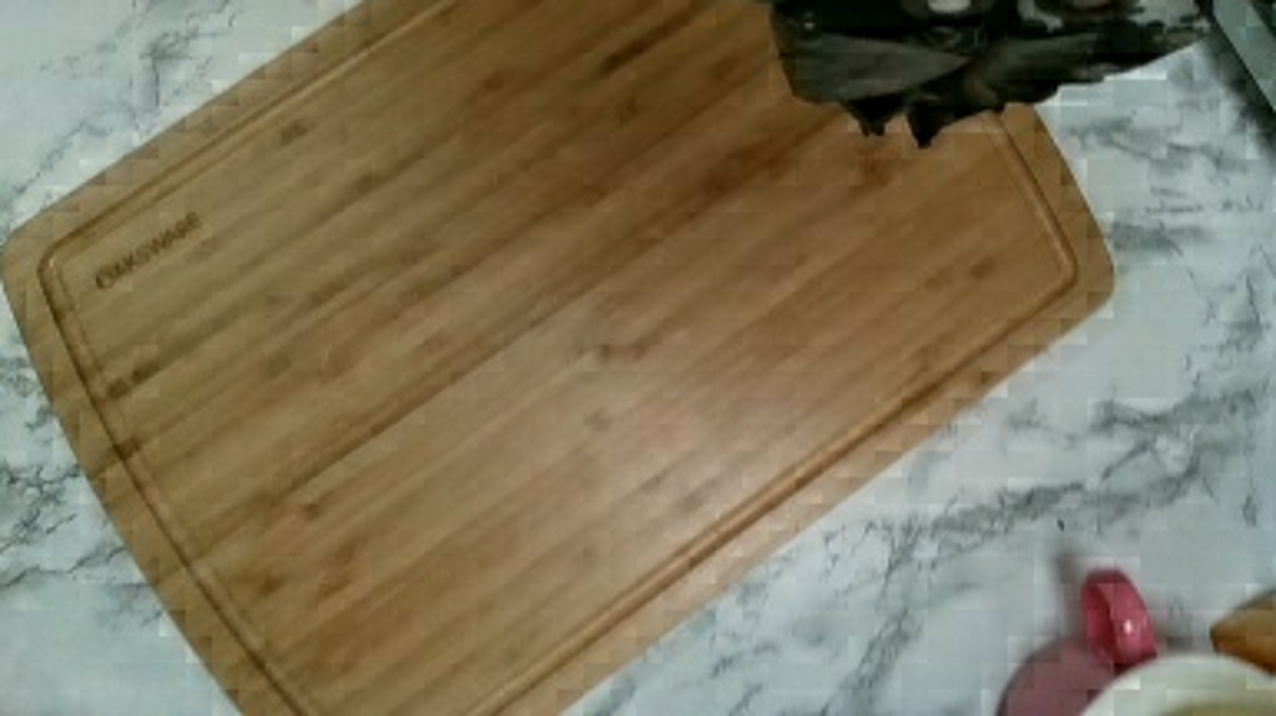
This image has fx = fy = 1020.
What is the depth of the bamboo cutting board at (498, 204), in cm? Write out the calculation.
Real size ≈ 29.7 cm
Edge pixels: (367, 4), (739, 573)
Apparent size = √((739 − 367)² + (573 − 4)²) = 680 px
Depth = focal length × real size ÷ apparent size = 1020 × 29.7 ÷ 680 = 44.5 cm
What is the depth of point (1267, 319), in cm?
47.1
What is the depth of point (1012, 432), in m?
0.46
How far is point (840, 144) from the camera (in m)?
0.45
